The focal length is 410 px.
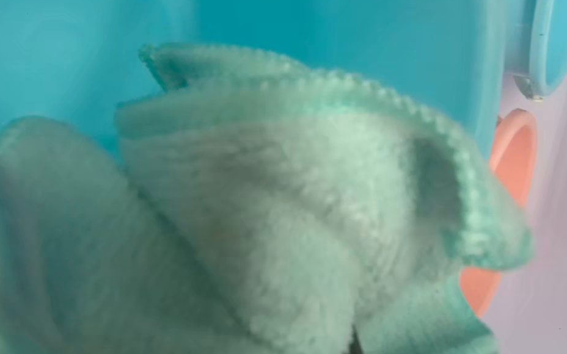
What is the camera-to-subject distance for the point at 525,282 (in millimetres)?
541

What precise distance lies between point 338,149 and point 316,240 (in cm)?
1.5

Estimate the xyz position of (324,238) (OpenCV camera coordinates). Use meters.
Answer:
(0.007, 0.009, 0.073)

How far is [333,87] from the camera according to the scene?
2.64 inches

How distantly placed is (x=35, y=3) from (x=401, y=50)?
175 millimetres

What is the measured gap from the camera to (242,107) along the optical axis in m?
0.07

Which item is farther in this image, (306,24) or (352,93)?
(306,24)

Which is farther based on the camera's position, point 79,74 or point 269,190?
point 79,74

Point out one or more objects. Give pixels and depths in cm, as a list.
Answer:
- cloth (240, 224): 7.3 cm

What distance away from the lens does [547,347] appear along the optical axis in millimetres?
527

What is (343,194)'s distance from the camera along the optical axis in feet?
0.23

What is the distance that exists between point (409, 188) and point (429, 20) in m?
0.11

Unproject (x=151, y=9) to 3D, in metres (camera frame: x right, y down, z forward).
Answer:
(-0.070, -0.085, 0.216)

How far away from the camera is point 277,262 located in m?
0.07

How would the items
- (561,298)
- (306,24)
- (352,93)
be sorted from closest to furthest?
(352,93)
(306,24)
(561,298)

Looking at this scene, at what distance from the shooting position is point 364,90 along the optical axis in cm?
6.8

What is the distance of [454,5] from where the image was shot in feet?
0.48

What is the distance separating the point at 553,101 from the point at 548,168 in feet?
0.27
